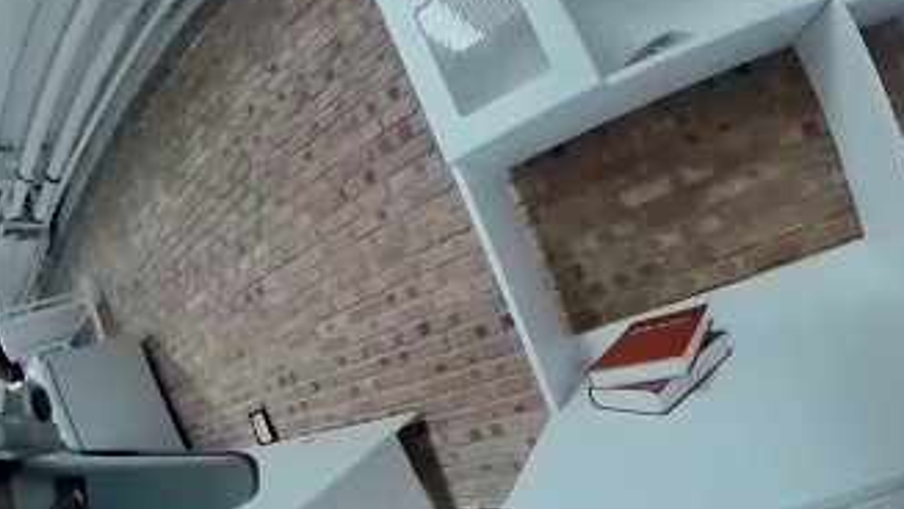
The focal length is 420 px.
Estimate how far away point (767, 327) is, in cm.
70.8
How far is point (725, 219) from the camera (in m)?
0.842
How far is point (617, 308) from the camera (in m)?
0.982
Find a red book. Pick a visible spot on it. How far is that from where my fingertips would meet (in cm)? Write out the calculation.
Where the fingertips would meet: pixel (451, 500), depth ≈ 10.7 cm
Red book: pixel (656, 349), depth ≈ 64.0 cm
Forward = object depth − fingertip depth = 64.0 − 10.7 = 53.3 cm
Right of the fingertips ≈ 29.5 cm
Down from the fingertips ≈ 2.2 cm
Total distance = √(forward² + right² + down²) = √(53.3² + 29.5² + 2.2²) = 61.0 cm
